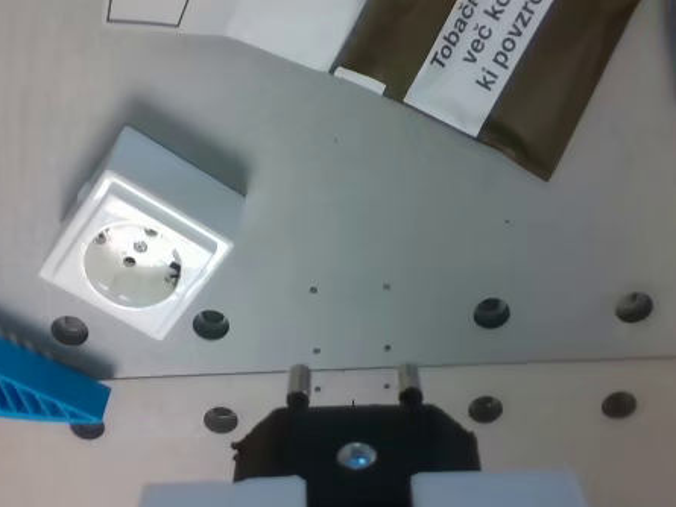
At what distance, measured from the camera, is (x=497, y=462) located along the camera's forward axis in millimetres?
506

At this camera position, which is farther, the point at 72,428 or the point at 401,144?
the point at 72,428

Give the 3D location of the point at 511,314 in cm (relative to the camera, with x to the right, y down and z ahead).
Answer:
(8.4, 3.0, 45.9)

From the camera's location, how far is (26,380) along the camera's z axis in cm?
44.0

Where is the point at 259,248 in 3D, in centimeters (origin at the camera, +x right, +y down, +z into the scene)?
(-3.7, -0.3, 43.9)

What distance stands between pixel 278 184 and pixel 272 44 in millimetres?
68

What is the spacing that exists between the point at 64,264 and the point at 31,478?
17.3cm

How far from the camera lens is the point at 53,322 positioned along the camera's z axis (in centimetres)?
45.7

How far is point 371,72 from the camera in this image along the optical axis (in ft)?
1.299

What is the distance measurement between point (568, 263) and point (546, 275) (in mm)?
12

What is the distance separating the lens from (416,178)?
42.3cm

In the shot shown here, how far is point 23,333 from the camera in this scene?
45.9cm

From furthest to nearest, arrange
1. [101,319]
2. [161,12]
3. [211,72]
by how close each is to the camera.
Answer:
[101,319] > [211,72] > [161,12]

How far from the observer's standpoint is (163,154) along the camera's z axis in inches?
16.07

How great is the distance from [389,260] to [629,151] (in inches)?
4.63

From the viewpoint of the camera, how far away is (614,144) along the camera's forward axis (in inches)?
16.42

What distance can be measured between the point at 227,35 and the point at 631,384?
0.883ft

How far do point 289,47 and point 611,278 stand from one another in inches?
7.47

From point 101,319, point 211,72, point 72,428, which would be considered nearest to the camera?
point 211,72

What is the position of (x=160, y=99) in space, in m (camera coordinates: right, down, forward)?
(-0.076, -0.066, 0.403)

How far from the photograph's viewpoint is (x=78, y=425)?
0.487 metres

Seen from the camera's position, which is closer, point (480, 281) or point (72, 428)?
point (480, 281)

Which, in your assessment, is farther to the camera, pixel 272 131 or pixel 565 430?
pixel 565 430
